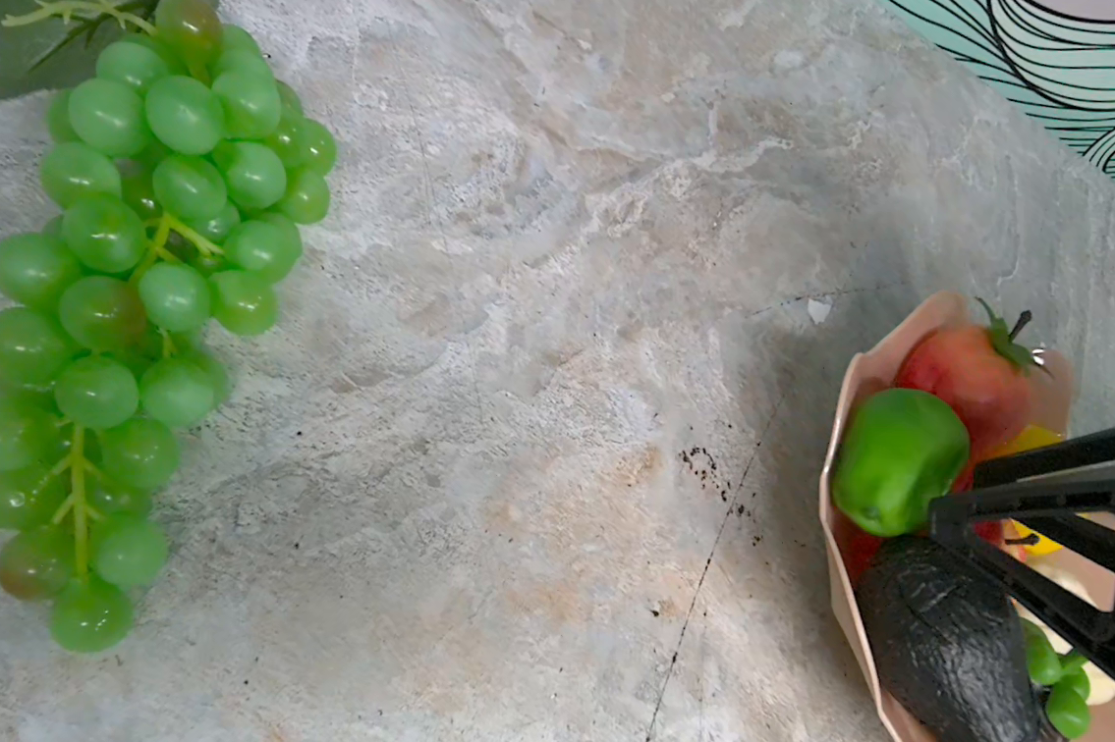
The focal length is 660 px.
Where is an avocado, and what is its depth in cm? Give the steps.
Position in the image: (939, 613)
Edge pixels: (885, 688), (1022, 633)
Size in the image = √((1022 − 885)² + (688 − 633)²) = 148 px
Physical size ≈ 5.5 cm
Depth = focal length × physical size ÷ size in the image = 660 × 5.5 ÷ 148 = 24.5 cm
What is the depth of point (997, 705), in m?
0.242
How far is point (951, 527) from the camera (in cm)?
24.2
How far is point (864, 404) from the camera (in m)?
0.285
